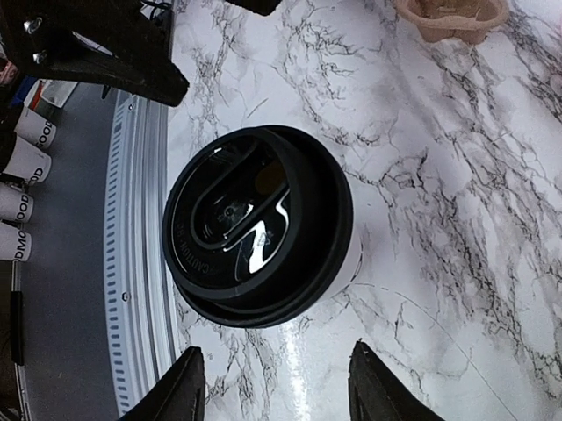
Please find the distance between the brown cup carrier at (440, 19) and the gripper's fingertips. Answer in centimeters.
25.6cm

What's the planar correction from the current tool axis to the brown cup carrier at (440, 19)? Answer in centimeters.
right: 13.1cm and up: 14.2cm

